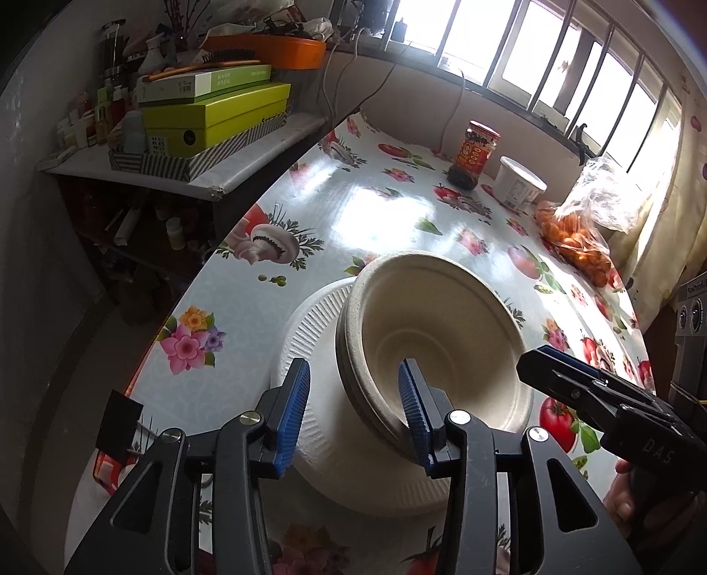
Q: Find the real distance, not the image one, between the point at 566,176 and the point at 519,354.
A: Straight line: 77.3 centimeters.
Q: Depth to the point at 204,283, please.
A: Depth: 20.7 centimeters.
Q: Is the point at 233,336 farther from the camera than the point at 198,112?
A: nope
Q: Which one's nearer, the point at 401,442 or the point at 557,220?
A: It's the point at 401,442.
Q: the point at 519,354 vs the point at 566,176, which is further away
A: The point at 566,176 is more distant.
